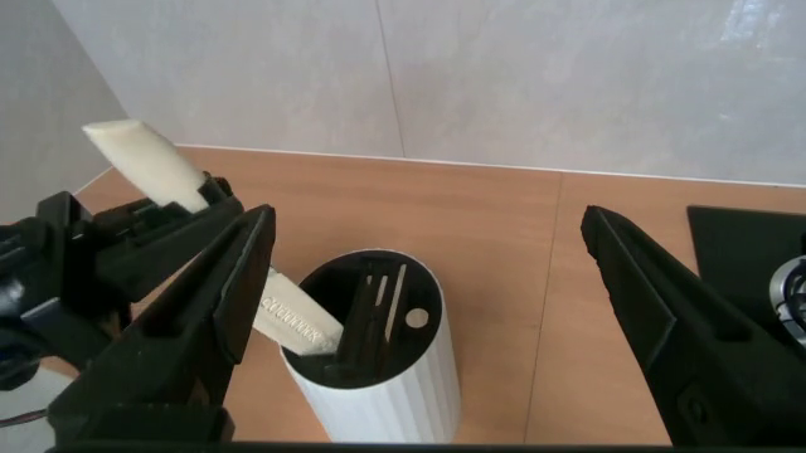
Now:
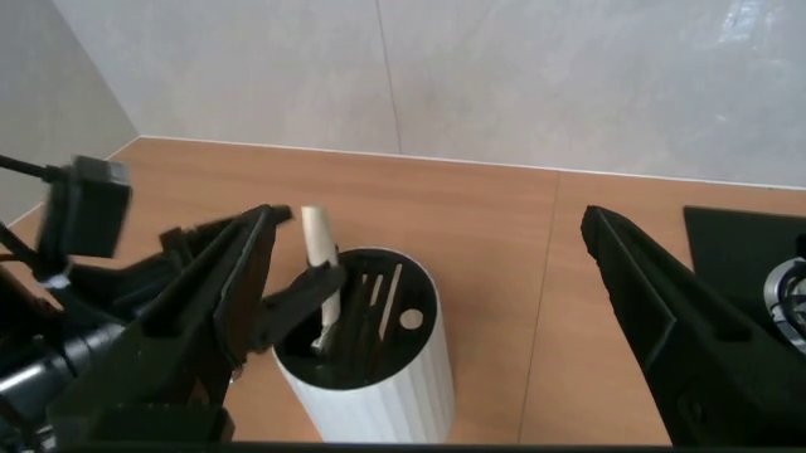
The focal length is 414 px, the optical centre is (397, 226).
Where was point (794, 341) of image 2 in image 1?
[800, 340]
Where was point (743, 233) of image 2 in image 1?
[748, 232]
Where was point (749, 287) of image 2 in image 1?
[755, 286]
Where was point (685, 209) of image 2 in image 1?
[689, 208]
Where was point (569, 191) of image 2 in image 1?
[572, 192]
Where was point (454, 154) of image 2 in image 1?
[456, 156]
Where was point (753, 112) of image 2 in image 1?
[756, 111]
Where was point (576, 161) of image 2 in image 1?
[578, 162]
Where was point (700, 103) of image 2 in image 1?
[703, 103]
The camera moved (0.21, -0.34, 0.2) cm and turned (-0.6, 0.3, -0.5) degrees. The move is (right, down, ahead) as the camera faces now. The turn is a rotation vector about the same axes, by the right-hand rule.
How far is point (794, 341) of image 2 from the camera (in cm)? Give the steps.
In image 1: (800, 340)
Lens distortion: small
Corrected for the turn = (800, 340) rotated by (0.6, -0.3, 0.5) degrees = (794, 338)
Disparity in y = 338 - 341 = -3 px, too small to triangulate
Depth: about 46.1 cm
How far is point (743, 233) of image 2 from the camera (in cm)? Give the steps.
In image 1: (748, 232)
Lens distortion: small
Corrected for the turn = (748, 232) rotated by (0.6, -0.3, 0.5) degrees = (744, 231)
Disparity in y = 231 - 233 = -2 px, too small to triangulate
Depth: about 59.0 cm
